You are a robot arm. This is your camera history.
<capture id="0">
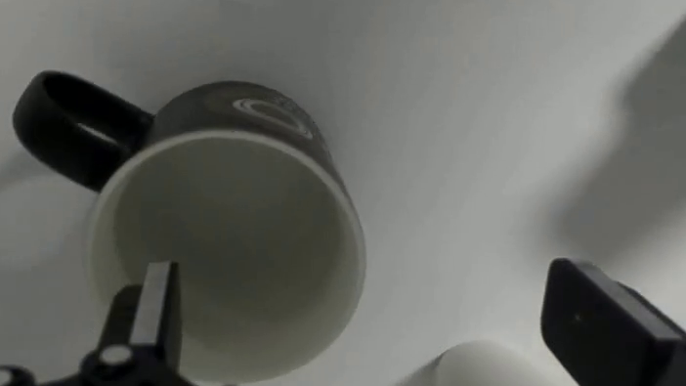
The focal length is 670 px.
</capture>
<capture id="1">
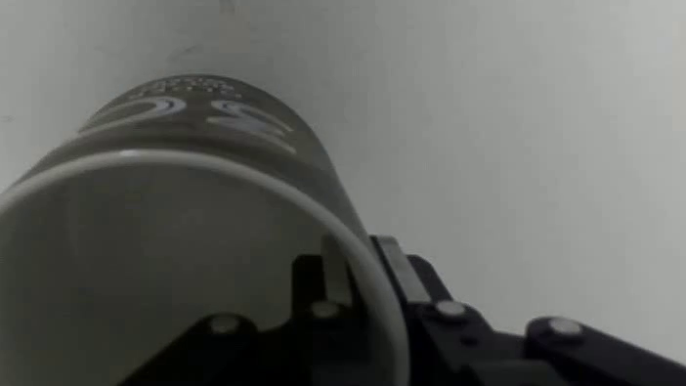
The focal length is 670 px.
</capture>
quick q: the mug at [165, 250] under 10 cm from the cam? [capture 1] No.
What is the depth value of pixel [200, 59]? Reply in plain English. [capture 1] Around 20.9 cm.
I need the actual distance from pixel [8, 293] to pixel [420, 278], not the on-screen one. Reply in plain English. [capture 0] approx 19.4 cm
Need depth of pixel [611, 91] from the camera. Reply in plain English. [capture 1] Estimated at 22.5 cm.
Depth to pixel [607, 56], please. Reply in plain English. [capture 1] Depth: 22.2 cm.
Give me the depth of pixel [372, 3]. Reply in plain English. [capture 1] Close to 21.0 cm.
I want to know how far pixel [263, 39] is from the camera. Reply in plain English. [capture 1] About 20.9 cm.
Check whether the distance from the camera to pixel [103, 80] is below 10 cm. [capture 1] No.
